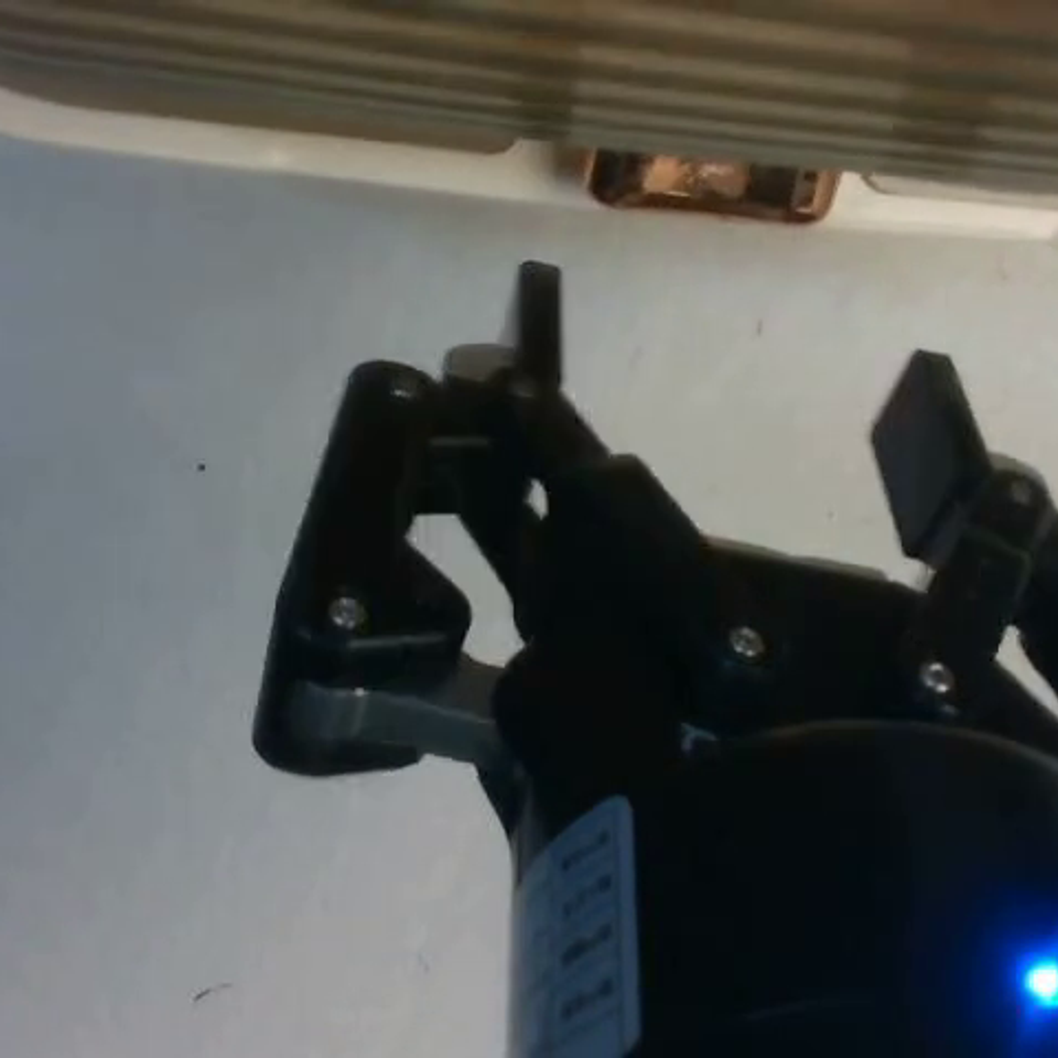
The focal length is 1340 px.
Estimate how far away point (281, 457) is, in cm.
40.8
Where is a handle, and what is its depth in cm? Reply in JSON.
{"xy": [710, 184], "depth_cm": 37.3}
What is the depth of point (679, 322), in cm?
40.3
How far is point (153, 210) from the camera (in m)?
0.370
